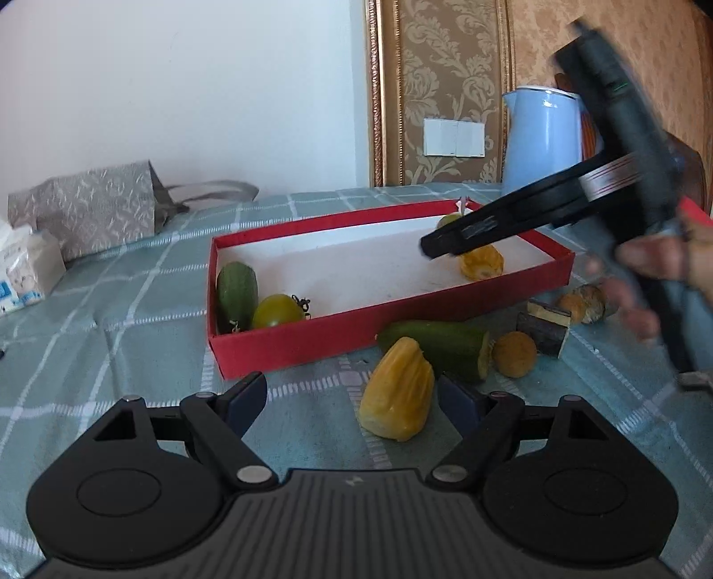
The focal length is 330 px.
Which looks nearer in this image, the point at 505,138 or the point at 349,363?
the point at 349,363

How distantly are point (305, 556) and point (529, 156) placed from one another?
615 mm

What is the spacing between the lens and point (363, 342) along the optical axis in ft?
0.693

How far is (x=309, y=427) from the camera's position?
165 millimetres

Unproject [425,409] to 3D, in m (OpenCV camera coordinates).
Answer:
(0.036, 0.056, 0.156)

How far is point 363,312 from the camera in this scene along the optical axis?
0.648ft

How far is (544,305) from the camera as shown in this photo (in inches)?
7.87

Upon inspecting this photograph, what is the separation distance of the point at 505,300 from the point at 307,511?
239 mm

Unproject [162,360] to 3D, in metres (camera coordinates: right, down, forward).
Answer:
(-0.137, 0.046, 0.208)

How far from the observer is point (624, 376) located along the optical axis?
0.175 metres

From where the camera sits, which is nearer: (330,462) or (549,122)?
(330,462)

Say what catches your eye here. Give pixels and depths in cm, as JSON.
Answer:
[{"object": "yellow fruit", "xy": [481, 263], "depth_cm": 28.3}, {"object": "checked tablecloth", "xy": [112, 356], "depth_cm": 20.8}]

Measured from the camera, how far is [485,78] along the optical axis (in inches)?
25.86

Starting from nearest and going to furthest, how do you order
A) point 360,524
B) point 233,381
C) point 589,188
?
point 360,524
point 589,188
point 233,381

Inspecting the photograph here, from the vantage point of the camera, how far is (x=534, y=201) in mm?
139

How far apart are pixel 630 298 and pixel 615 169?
0.080m

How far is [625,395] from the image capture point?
0.160 metres

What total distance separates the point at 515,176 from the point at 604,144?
0.478 metres
